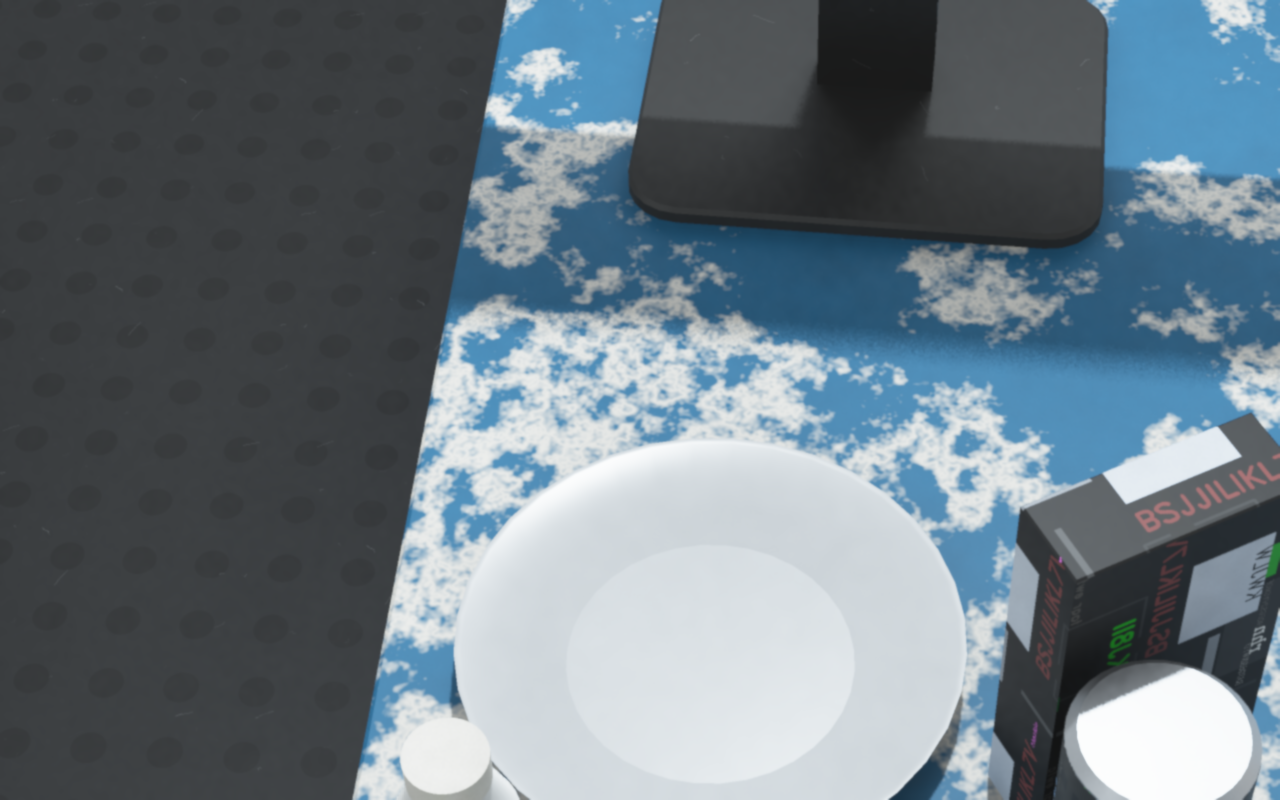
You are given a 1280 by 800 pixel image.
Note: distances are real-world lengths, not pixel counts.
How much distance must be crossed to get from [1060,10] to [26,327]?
1040 mm

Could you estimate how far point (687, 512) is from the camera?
3.580ft

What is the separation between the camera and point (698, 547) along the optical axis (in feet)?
3.563

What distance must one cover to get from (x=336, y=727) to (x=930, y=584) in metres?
0.830

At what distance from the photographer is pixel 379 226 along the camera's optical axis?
2.110 meters

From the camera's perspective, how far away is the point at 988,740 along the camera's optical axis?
40.34 inches

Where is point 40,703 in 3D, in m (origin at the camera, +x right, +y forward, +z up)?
(-0.417, 1.821, -0.211)

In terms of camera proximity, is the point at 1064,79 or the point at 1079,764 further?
the point at 1064,79

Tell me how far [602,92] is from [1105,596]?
1.580 feet

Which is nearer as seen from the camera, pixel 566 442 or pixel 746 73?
pixel 566 442

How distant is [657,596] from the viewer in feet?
3.512

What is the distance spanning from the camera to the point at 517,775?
99.8cm

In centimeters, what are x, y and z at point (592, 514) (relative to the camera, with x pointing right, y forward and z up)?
(-2.0, 108.6, -4.8)

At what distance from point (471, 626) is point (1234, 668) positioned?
0.298 meters

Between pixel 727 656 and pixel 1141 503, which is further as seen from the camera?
pixel 727 656

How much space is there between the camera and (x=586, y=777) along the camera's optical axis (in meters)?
1.007

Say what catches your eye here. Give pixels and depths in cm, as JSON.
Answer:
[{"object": "plate", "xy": [710, 632], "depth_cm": 105.8}]

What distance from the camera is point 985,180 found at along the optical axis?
47.63 inches
